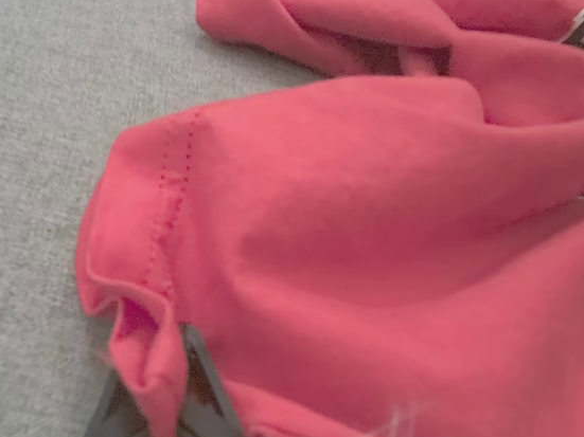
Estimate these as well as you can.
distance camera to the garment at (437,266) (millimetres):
138
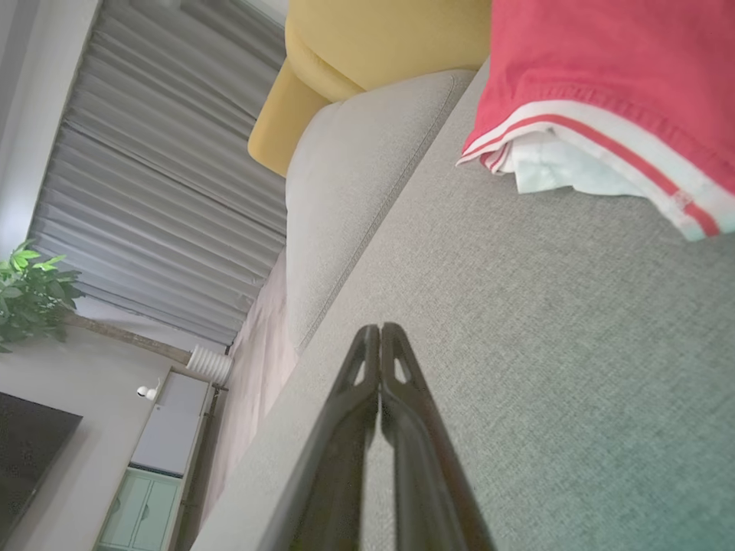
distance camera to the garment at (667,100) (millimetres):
120
